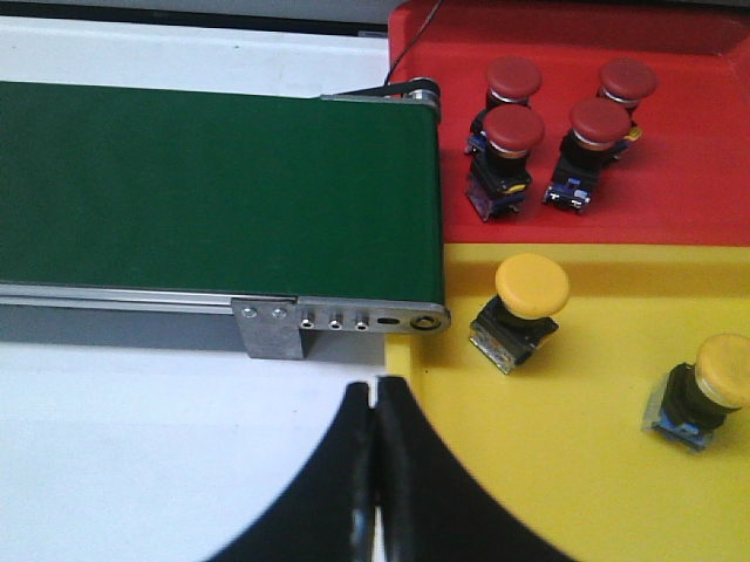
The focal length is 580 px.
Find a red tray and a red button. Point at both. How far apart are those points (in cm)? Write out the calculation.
Red tray: at (677, 190), depth ≈ 43.5 cm
Red button: at (513, 128), depth ≈ 35.7 cm
Offset in the image plane ≈ 14.4 cm
Depth offset = 43.5 - 35.7 = 7.8 cm
Total distance = sqrt(offset in the image plane^2 + depth offset^2) = sqrt(14.4^2 + 7.8^2) = 16.4 cm
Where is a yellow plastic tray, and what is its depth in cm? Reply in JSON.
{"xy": [547, 433], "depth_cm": 32.8}
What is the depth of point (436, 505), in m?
0.071
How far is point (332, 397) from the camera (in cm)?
34.0
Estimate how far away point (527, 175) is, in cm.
38.3
